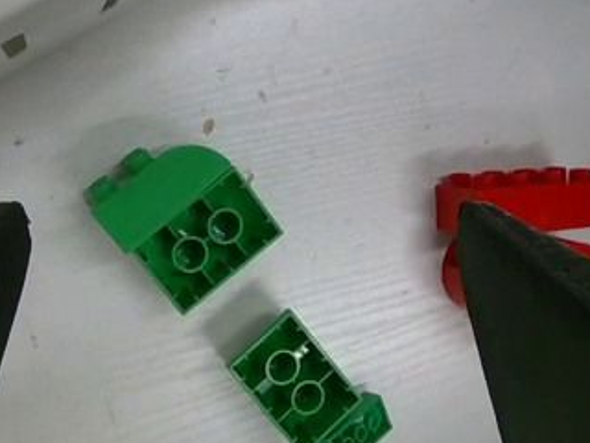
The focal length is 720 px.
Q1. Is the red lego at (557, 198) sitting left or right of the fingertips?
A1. right

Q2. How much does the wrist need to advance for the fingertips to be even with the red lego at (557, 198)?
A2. 82 mm

